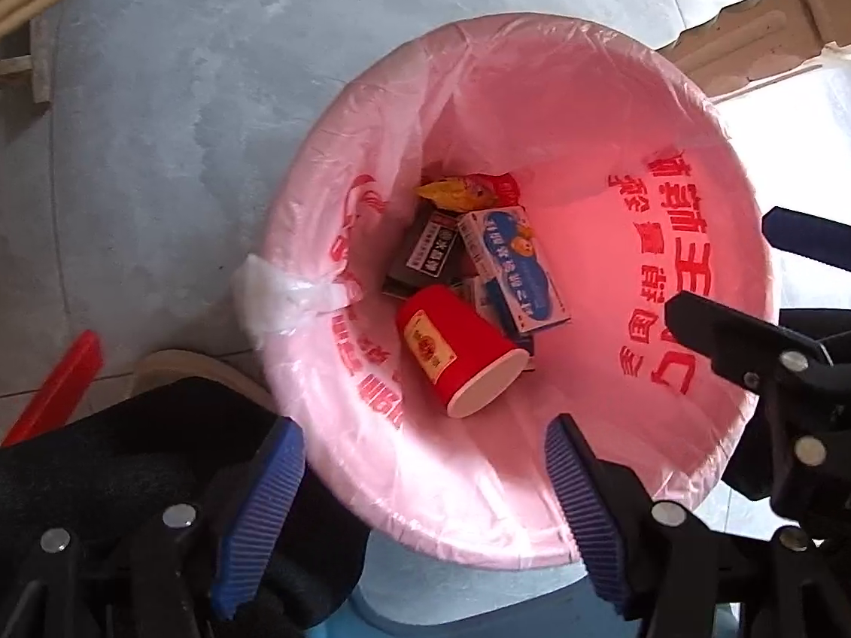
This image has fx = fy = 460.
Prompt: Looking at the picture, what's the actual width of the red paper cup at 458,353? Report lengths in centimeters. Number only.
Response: 5.9

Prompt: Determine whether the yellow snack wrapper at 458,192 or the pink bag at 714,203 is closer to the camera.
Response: pink bag

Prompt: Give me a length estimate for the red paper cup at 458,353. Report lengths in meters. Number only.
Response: 0.100

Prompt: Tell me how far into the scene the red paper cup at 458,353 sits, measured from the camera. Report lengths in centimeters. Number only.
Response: 31.3

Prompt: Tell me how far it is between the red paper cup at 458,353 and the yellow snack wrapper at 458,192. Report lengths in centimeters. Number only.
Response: 12.7

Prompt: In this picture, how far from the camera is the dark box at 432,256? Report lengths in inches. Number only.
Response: 14.7

